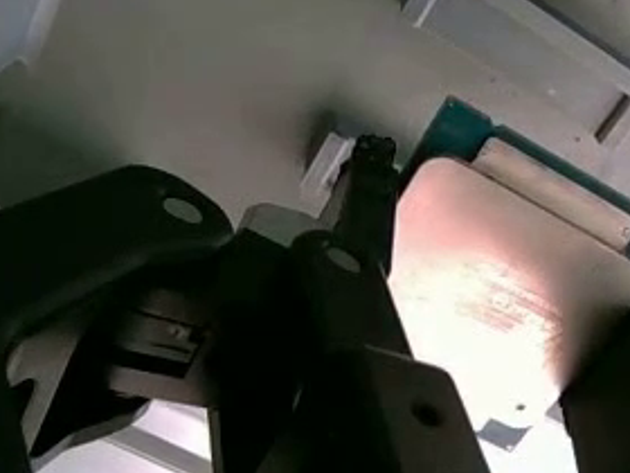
The surface at (x=538, y=3) is at a depth of 20 centimeters.
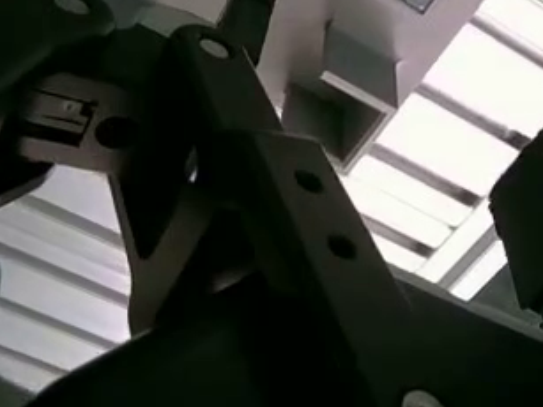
The surface at (x=84, y=220) is at a depth of 38 centimeters.
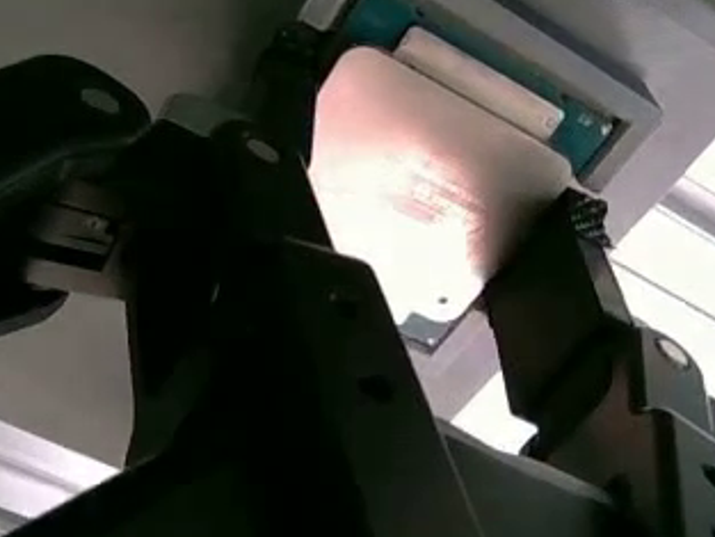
The surface at (x=464, y=55) is at a depth of 14 centimeters.
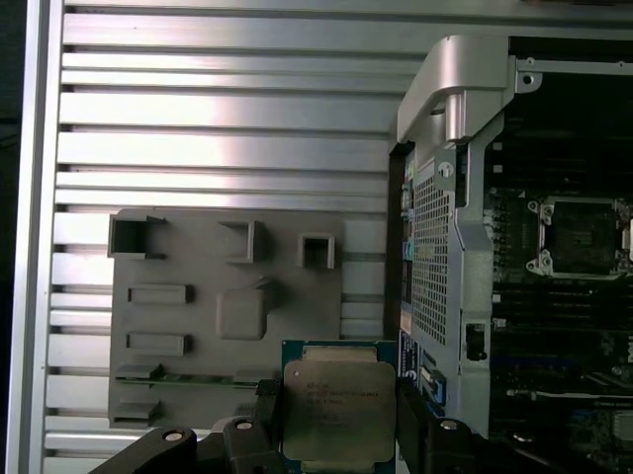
The surface at (x=405, y=384) is at a depth of 15 centimeters.
